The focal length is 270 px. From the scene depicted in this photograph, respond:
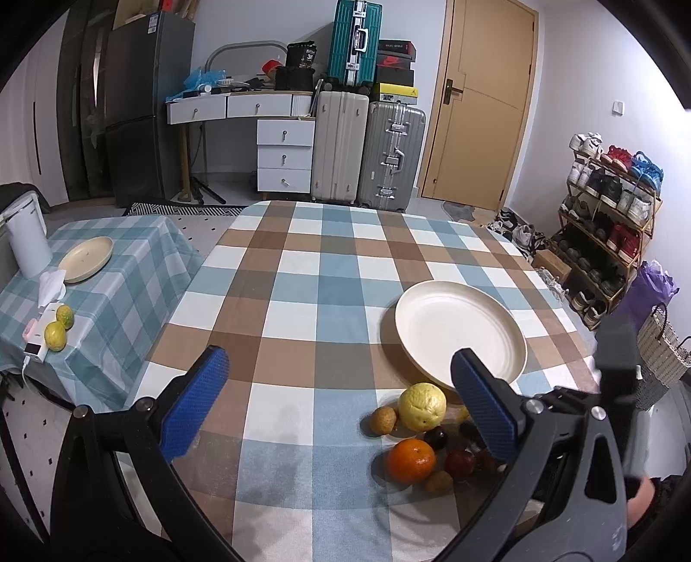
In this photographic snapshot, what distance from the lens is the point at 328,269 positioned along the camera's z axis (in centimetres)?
43.0

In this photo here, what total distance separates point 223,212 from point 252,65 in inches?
45.41

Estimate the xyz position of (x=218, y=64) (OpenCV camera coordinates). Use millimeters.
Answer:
(-909, -1579, 1406)

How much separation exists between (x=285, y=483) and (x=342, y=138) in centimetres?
160.9

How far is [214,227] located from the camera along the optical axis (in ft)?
4.663

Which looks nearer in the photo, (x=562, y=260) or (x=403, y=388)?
(x=403, y=388)

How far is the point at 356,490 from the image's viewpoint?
0.173 m

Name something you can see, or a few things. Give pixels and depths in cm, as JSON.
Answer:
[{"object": "checked table", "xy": [302, 281], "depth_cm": 39.8}]

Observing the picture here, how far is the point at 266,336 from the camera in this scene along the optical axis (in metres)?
0.305

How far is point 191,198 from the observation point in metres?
1.745

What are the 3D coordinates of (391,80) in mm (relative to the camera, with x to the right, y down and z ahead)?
(337, -1207, 1335)

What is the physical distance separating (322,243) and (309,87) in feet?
4.468

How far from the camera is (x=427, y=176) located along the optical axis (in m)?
2.122

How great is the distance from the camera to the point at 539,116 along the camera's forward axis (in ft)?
5.281

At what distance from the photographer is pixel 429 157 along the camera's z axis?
6.617 ft

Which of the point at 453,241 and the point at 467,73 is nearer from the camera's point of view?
the point at 453,241

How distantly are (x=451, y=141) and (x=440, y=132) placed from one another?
0.125m
